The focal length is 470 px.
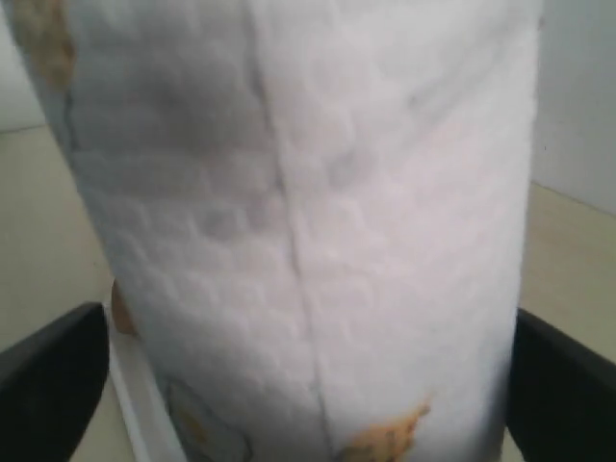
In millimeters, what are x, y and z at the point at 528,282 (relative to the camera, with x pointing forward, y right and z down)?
(443, 206, 66)

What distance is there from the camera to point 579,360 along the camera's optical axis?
9.1cm

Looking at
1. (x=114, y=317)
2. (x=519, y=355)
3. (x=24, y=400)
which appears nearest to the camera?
(x=24, y=400)

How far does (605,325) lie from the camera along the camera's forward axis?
392mm

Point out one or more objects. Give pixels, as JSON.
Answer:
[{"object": "roll", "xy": [308, 193]}]

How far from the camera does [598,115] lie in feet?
1.732

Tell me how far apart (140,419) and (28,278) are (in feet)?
0.696

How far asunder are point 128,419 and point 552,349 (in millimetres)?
292

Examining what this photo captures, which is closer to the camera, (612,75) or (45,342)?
(45,342)

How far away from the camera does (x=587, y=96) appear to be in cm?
53.1

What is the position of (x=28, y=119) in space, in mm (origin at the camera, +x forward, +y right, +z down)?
(780, -453, -149)

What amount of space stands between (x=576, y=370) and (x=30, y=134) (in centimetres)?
87.0

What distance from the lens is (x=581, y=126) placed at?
0.547 meters

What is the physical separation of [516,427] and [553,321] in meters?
0.328

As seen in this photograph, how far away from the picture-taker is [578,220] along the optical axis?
1.791 ft

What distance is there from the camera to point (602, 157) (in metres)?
0.539

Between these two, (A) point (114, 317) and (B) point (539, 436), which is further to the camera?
(A) point (114, 317)

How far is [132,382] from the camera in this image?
33.7 centimetres
